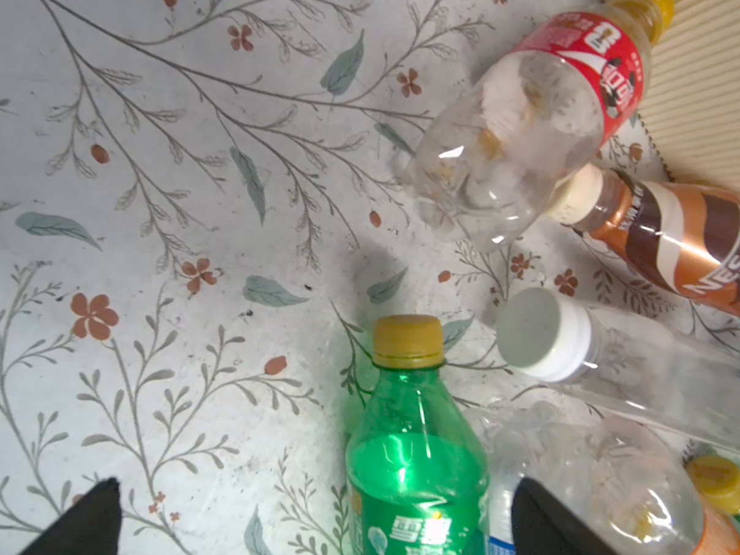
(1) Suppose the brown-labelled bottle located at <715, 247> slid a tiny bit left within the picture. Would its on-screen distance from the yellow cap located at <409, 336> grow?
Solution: No.
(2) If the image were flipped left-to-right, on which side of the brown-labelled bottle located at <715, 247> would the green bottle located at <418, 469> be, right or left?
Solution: Right.
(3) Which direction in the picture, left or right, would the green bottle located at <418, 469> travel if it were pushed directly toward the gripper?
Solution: Left.
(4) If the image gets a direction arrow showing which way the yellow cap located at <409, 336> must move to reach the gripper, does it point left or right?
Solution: Left.
